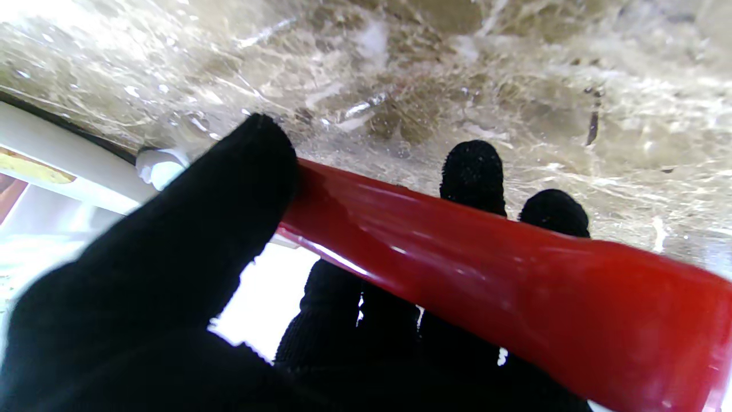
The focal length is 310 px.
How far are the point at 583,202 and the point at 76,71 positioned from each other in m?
0.26

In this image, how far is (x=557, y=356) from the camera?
2.66 inches

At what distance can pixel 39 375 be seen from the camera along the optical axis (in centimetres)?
4.3

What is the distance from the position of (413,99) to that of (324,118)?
45 mm

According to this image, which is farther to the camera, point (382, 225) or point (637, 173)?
point (637, 173)

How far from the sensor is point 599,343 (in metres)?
0.06

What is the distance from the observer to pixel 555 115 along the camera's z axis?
9.9 centimetres

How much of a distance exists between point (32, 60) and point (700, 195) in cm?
31.4

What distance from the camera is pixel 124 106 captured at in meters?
0.18

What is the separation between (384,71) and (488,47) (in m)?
0.03

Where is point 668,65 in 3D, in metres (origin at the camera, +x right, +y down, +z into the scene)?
(0.071, -0.035, 0.073)

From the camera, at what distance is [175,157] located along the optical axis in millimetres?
244

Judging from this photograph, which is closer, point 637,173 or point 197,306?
point 197,306

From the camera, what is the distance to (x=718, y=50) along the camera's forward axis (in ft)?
0.22

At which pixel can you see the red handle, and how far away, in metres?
(486, 269), 0.073 metres

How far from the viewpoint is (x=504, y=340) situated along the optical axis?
0.07 metres

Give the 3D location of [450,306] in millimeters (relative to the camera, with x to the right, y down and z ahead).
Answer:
(20, 24, 79)

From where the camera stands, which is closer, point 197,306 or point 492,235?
point 197,306
